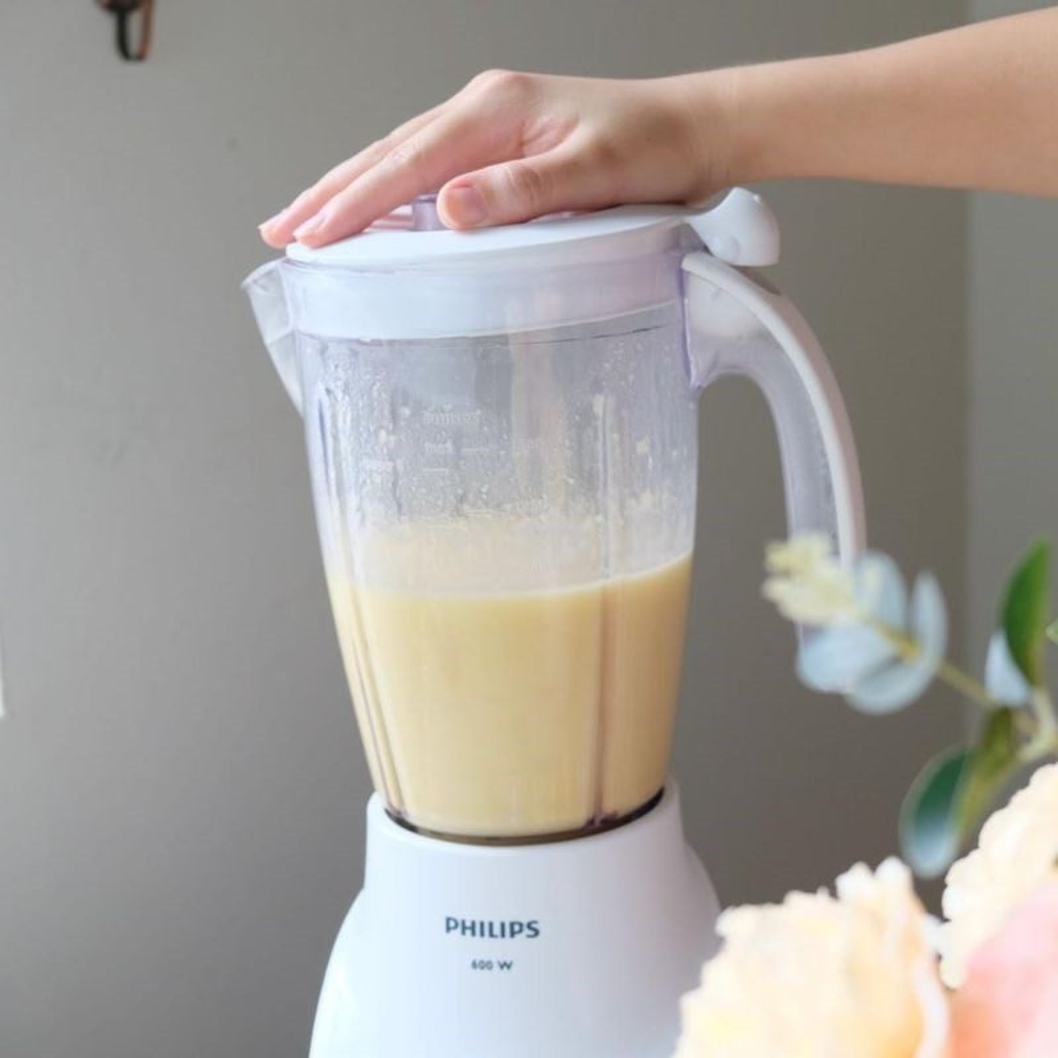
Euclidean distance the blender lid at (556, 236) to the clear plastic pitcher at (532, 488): 103 mm
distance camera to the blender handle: 821 mm
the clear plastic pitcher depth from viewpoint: 841 mm
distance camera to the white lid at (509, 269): 790 mm
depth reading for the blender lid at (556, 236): 782 mm
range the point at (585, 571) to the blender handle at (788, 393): 97 mm
